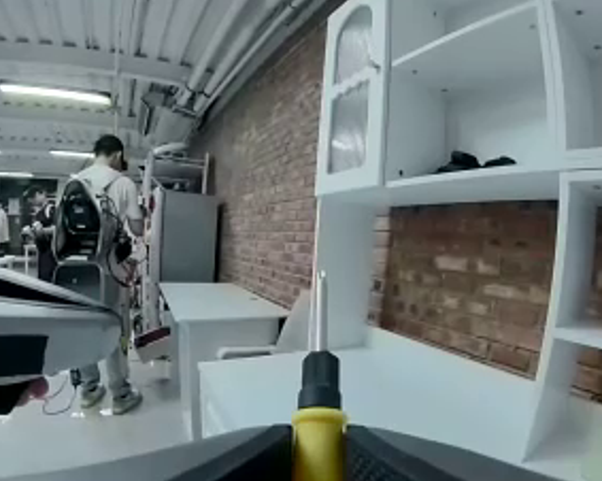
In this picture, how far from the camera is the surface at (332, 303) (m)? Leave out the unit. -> 1.077
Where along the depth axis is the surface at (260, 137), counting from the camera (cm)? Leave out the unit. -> 242.9
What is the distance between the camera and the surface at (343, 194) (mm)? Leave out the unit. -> 962
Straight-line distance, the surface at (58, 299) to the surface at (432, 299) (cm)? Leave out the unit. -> 102.2
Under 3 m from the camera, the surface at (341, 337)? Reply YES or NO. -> YES.
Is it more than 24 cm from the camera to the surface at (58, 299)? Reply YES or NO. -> NO.
